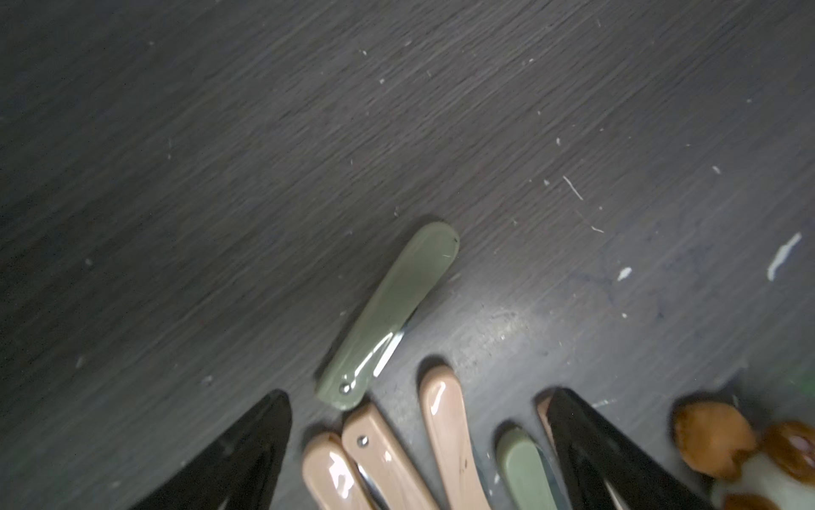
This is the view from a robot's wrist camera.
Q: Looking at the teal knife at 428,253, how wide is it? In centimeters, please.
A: 2.1cm
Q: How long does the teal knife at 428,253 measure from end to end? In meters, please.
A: 0.100m
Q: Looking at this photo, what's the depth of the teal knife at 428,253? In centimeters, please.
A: 14.1cm
